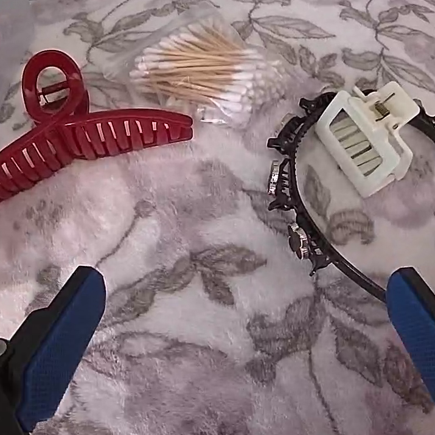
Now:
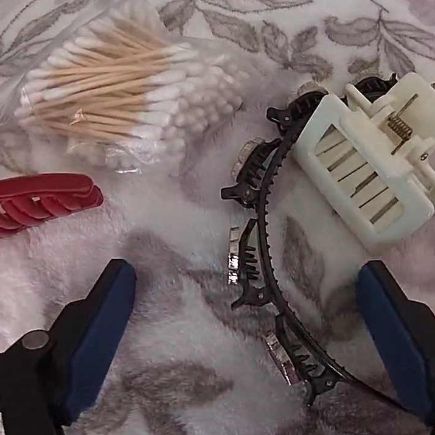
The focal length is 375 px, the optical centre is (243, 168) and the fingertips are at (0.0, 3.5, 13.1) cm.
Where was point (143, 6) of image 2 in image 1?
[221, 21]
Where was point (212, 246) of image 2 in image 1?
[259, 176]
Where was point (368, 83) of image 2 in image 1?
[367, 91]
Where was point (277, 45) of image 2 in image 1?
[308, 62]
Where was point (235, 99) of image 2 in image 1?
[281, 90]
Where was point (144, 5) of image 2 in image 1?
[222, 20]
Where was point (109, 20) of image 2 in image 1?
[200, 26]
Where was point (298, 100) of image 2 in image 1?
[320, 96]
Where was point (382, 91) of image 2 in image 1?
[373, 91]
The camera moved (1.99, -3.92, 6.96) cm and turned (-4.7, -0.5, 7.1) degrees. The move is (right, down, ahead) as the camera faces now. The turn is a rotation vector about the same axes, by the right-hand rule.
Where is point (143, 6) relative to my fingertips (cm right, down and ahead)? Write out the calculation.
Match in image 1: (221, 21)
Lens distortion: too large to triangulate
Depth by eye ≈ 15.3 cm
Right of the camera ≈ -4.5 cm
Down from the camera ≈ -7.2 cm
From the fingertips = (right, down, depth) - fingertips = (-4.5, -7.2, 15.3) - (0.0, 3.5, 13.1) = (-4.5, -10.7, 2.2) cm
Is that point where the fingertips would close? no
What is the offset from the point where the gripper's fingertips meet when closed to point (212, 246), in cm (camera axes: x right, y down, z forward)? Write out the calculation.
Match in image 1: (259, 176)
Lens distortion: small
With the camera's turn undone = (259, 176) rotated by (4.7, 0.5, -7.1) degrees = (261, 143)
Disparity in y = 143 - 246 = -103 px
Pixels from centre = 143 - 168 = -25 px
Depth = (focal length · move down - pixels from centre · move ahead) / disparity = (375 · (-3.92) - (-25) · 6.96) / (-103) = (-1470 - (-174)) / (-103) = -1296 / (-103) = 12.6 cm
Right of the camera = (x - centre x) · depth / focal length = (212 - 243) · 12.6 / 375 = -1.0 cm
Down from the camera = (y - centre y) · depth / focal length = (246 - 168) · 12.6 / 375 = 2.6 cm
From the fingertips = (right, down, depth) - fingertips = (-1.0, 2.6, 12.6) - (0.0, 3.5, 13.1) = (-1.0, -0.9, -0.5) cm
Is that point where the fingertips would close? yes
